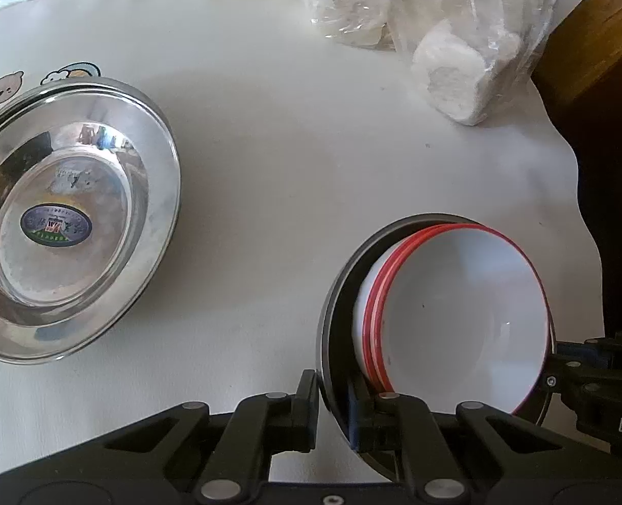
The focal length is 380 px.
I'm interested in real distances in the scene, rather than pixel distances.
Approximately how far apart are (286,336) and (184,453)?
12.0cm

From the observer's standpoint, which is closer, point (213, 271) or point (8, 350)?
point (8, 350)

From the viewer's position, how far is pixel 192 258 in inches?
7.65

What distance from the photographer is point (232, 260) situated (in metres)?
0.199

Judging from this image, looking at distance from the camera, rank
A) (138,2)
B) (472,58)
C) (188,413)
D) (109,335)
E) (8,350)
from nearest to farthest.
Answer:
1. (188,413)
2. (8,350)
3. (109,335)
4. (472,58)
5. (138,2)

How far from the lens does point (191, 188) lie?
0.208 metres

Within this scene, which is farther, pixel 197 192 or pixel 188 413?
pixel 197 192

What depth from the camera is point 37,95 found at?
175 millimetres

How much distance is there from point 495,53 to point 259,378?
0.783 ft

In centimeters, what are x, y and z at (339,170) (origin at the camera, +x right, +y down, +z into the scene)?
(1.7, -5.2, 23.3)

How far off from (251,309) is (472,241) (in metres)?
0.113

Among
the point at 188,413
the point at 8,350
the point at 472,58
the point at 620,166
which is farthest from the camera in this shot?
the point at 620,166

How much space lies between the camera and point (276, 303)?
0.196 metres

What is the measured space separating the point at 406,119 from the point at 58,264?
24.5 centimetres

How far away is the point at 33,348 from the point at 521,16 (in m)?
0.348

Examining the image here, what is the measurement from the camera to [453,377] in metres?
0.152

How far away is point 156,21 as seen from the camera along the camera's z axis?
0.248 metres

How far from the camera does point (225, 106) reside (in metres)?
0.232

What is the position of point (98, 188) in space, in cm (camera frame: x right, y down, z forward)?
(-11.8, -3.8, 18.6)

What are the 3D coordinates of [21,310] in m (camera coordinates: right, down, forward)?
(-0.150, 0.025, 0.152)

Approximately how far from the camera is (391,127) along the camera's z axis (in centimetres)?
25.5

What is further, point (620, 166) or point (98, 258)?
point (620, 166)

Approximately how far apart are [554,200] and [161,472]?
0.324 m
